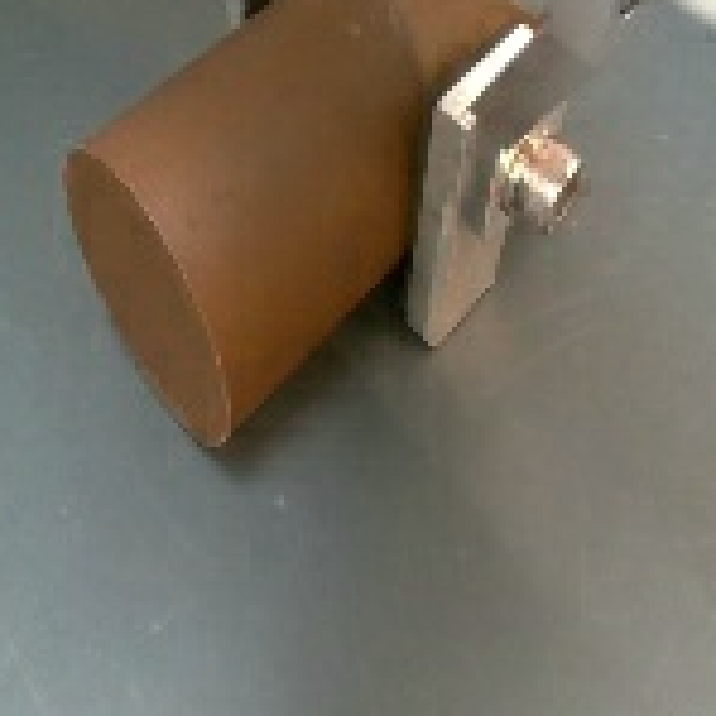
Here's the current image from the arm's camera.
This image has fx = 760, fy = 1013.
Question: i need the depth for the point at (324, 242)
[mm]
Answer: 119 mm.

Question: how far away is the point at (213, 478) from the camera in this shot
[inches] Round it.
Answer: 5 in.

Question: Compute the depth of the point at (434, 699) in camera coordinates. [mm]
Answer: 111 mm.

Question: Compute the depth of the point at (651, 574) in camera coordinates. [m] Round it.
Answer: 0.12 m.

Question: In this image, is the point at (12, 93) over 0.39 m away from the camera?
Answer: No.

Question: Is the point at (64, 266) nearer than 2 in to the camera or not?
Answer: No.

